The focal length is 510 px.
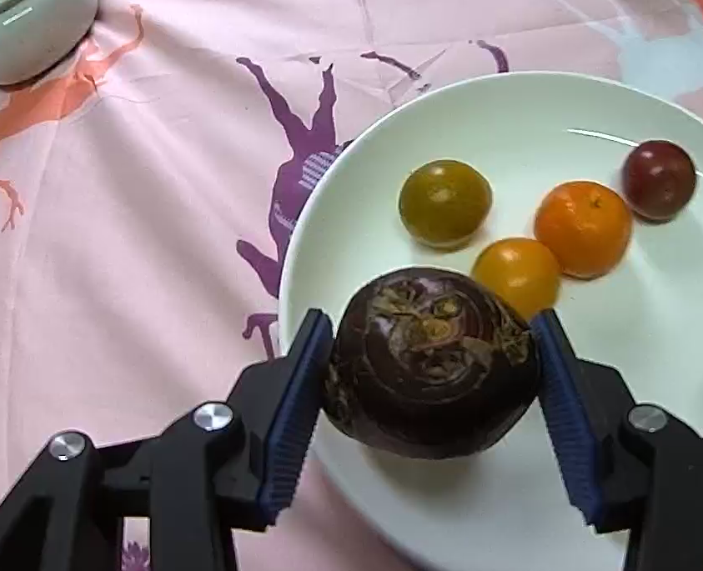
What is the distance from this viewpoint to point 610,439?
2.95 inches

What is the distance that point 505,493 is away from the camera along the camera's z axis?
0.618ft

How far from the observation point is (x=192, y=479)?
0.231 feet

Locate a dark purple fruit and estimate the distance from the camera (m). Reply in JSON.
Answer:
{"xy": [434, 360], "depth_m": 0.104}

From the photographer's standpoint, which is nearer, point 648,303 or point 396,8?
point 648,303

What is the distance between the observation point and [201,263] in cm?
25.4

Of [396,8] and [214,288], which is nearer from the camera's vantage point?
[214,288]

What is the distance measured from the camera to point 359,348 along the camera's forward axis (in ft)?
0.362

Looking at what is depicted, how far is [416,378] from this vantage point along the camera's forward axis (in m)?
0.103

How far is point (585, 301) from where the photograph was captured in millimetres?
219

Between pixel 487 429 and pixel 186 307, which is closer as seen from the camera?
pixel 487 429

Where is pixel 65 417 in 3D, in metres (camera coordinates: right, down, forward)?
(-0.147, 0.073, 0.228)

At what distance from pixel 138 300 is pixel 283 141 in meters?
0.122

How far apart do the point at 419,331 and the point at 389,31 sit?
287mm

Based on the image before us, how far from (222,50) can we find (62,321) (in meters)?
0.209

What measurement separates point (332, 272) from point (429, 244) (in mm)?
45

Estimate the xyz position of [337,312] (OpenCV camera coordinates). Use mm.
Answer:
(-6, 11, 217)

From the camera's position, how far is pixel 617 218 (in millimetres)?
201
